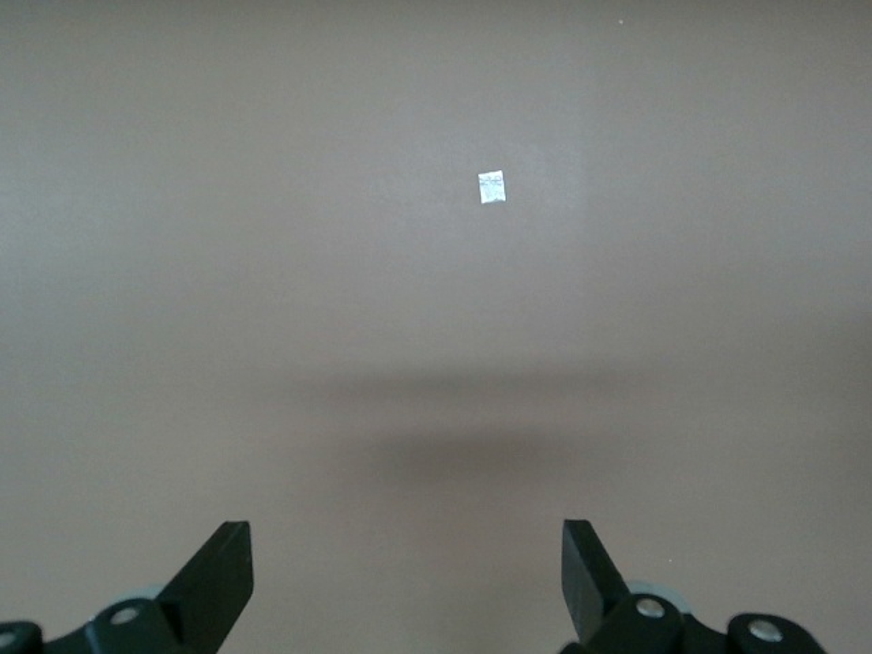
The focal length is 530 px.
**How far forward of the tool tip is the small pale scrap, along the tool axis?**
About 0.377 meters.

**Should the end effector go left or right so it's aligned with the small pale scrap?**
Right.

